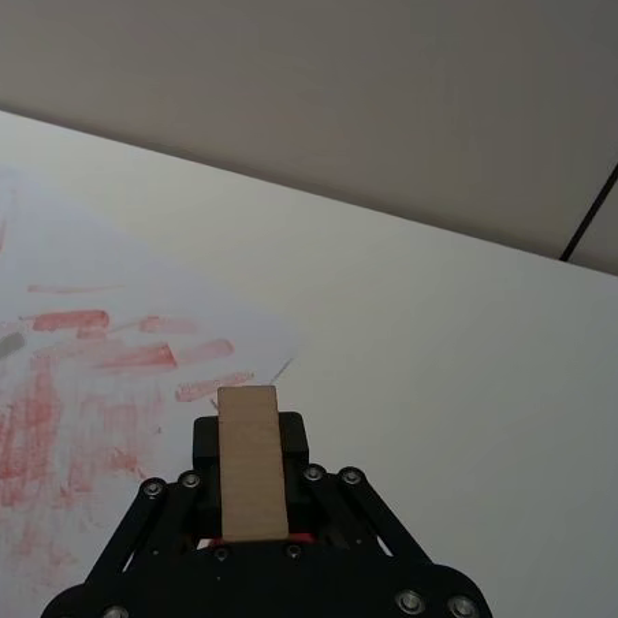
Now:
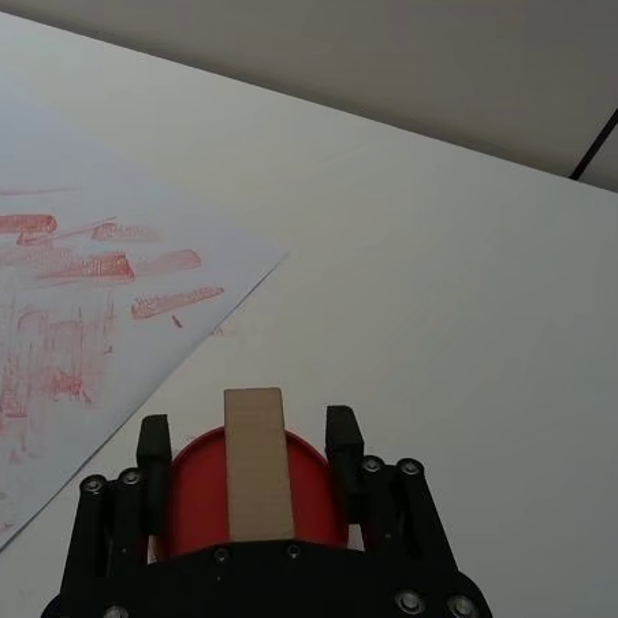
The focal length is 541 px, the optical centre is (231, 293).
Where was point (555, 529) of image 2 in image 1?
[551, 589]
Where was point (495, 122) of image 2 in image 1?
[490, 212]
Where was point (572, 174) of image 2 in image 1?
[561, 256]
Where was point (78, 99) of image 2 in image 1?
[122, 203]
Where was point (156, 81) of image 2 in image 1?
[189, 183]
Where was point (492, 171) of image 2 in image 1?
[489, 256]
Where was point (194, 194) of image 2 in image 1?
[226, 287]
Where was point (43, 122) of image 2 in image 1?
[93, 225]
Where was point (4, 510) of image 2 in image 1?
[76, 573]
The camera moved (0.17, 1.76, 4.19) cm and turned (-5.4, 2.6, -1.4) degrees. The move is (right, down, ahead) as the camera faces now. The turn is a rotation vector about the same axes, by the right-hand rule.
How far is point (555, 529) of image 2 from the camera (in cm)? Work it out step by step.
Same point in image 1: (551, 589)
Lens distortion: small
With the camera's turn undone = (551, 589) rotated by (5.4, -2.6, 1.4) degrees = (499, 526)
Parallax in x = 499 − 555 = -56 px
Pixels from centre = 499 − 231 = 268 px
Depth = (focal length × move right − pixels from centre × move ahead) / parallax = (541 × 0.17 − 268 × 4.19) / (-56) = (91.97 − 1122.92) / (-56) = -1030.95 / (-56) = 18.4 cm
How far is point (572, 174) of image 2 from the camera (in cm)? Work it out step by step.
Same point in image 1: (561, 256)
Lens distortion: small
With the camera's turn undone = (561, 256) rotated by (5.4, -2.6, 1.4) degrees = (533, 214)
Parallax in y = 214 − 174 = 40 px
Pixels from centre = 214 − 293 = -79 px
Depth = (focal length × move down − pixels from centre × move ahead) / parallax = (541 × 1.76 − (-79) × 4.19) / 40 = (952.16 − (-331.01)) / 40 = 1283.17 / 40 = 32.1 cm
